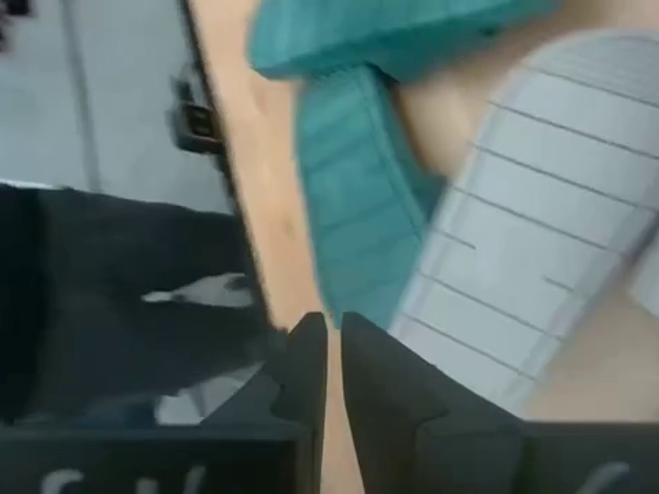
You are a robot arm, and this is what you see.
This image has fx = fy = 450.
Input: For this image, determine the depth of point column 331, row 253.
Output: Roughly 33.0 cm
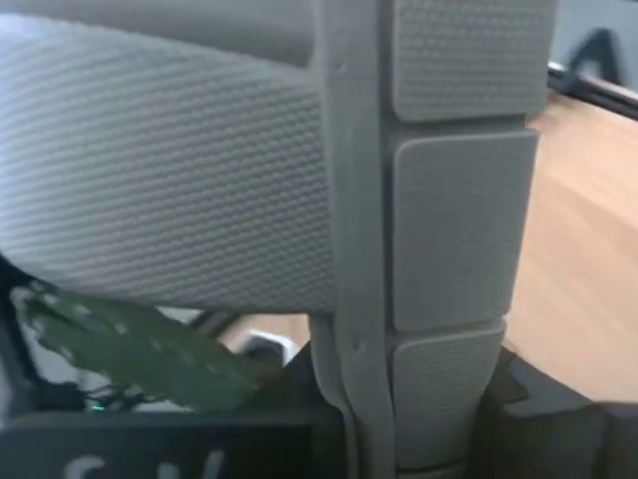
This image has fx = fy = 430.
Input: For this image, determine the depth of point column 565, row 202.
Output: Roughly 33.2 cm
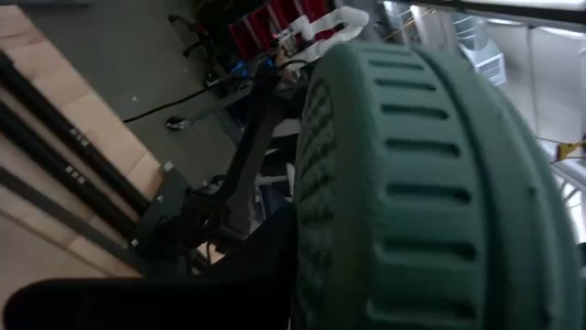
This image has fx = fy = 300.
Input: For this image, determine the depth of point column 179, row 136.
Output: Roughly 227.1 cm
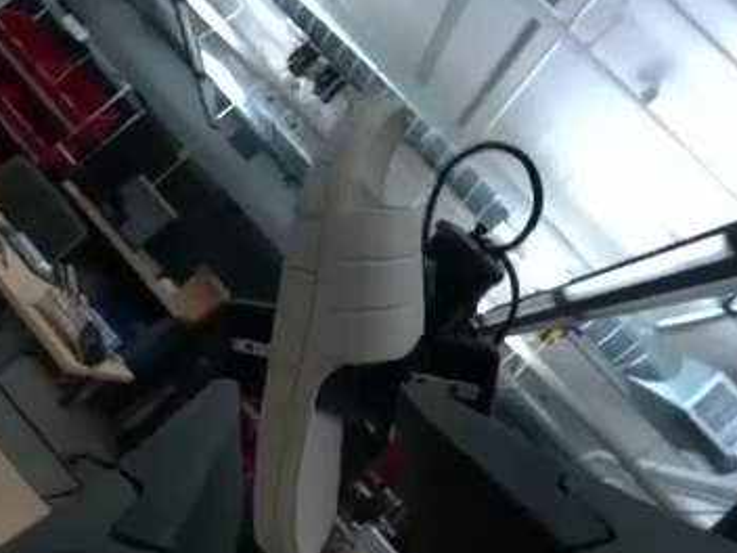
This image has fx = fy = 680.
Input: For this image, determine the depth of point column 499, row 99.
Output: Roughly 388.4 cm
